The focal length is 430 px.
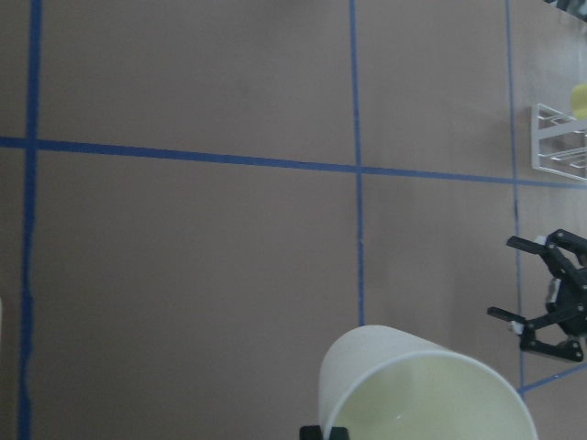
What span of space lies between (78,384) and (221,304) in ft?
0.527

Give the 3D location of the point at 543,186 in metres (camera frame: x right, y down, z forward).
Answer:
(0.514, -0.074, 0.877)

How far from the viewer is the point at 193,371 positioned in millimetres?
469

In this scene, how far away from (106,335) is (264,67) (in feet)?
1.190

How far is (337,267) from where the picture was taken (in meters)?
0.582

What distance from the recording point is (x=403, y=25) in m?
0.680

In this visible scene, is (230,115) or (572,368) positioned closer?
(230,115)

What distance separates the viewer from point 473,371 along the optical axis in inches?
8.77

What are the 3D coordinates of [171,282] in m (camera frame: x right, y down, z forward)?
(-0.133, 0.065, 0.462)

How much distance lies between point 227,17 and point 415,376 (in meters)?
0.458

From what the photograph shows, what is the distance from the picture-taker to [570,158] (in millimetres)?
938

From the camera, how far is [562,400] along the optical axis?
0.869 m

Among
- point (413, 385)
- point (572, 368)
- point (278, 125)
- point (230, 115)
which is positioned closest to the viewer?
point (413, 385)

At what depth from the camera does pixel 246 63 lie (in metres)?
0.526

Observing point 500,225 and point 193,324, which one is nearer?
point 193,324

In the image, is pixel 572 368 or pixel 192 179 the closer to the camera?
pixel 192 179

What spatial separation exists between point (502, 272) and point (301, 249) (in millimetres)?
443

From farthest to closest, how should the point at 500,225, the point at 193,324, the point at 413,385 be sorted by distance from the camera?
the point at 500,225, the point at 193,324, the point at 413,385

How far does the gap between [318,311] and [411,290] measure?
0.576ft

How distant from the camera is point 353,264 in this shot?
0.597 metres

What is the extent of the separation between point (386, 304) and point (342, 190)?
18.2 centimetres

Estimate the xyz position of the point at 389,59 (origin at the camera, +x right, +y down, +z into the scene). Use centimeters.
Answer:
(14.7, -25.3, 65.9)

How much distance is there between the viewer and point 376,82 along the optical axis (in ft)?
2.107
